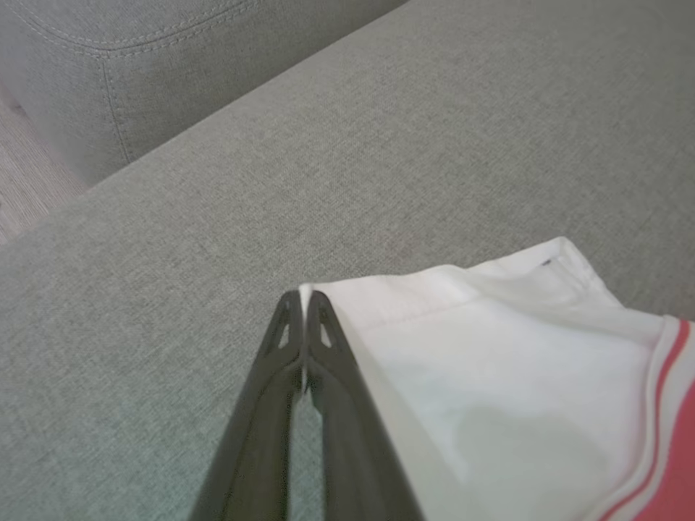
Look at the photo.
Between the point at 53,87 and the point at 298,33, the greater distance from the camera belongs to the point at 298,33.
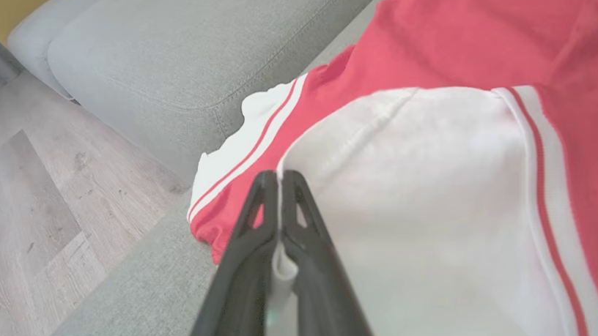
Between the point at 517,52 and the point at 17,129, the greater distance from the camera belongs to the point at 17,129.
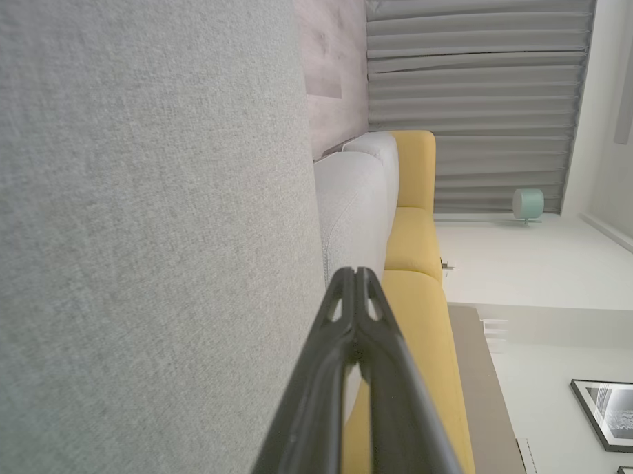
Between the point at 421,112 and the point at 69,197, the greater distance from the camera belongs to the point at 421,112.
